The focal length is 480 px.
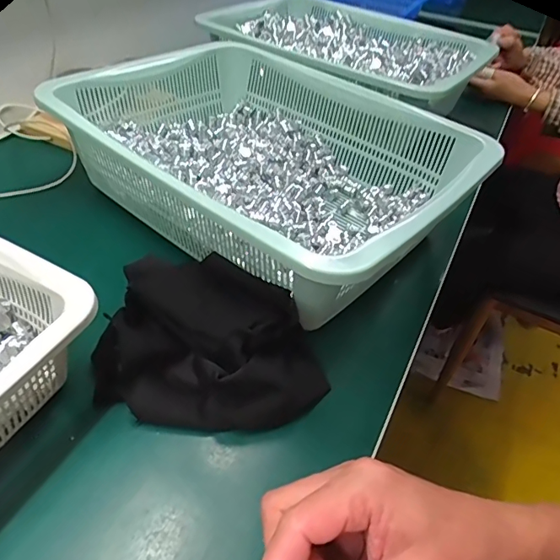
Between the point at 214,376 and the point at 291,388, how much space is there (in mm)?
59

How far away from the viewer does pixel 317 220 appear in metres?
0.56

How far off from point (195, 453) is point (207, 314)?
0.10 m

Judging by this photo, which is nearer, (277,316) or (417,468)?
(277,316)

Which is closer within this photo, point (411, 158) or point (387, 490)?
point (387, 490)

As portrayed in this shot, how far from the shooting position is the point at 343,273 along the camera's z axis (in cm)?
34.0

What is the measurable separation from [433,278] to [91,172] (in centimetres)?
42.1

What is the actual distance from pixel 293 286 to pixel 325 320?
0.199 feet

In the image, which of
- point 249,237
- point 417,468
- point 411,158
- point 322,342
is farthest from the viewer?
point 417,468

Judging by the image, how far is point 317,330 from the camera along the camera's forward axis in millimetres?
451

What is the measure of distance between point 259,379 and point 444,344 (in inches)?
49.04

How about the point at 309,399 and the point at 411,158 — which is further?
the point at 411,158

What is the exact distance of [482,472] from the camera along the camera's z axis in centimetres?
137.3

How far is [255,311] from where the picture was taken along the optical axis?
0.38 m

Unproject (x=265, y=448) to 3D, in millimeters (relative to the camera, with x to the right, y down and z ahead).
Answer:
(-12, 131, 375)

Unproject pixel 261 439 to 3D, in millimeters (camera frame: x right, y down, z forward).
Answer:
(-15, 122, 367)

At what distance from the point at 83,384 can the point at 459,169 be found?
0.44 m

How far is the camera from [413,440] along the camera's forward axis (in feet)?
4.57

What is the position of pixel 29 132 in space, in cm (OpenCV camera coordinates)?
(-35.6, -20.9, 68.1)

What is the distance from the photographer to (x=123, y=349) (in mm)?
352

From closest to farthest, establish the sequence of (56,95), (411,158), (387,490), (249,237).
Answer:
(387,490) → (249,237) → (56,95) → (411,158)

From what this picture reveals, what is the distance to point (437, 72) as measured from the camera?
0.77 m

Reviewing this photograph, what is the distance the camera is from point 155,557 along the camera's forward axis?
0.30m
